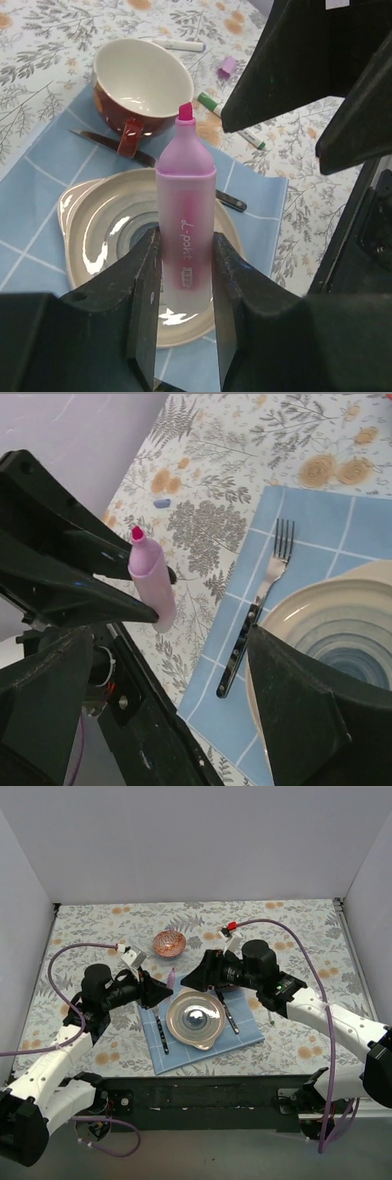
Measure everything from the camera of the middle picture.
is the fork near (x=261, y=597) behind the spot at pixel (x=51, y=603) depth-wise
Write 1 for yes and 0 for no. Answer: 1
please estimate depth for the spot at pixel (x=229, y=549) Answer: 43.2 centimetres
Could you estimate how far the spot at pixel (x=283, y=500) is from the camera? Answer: 38.3 centimetres
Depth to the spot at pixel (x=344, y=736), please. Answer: 6.9 centimetres
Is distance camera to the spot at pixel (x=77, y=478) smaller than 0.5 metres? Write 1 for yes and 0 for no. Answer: 0
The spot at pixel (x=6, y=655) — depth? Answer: 41.5 centimetres
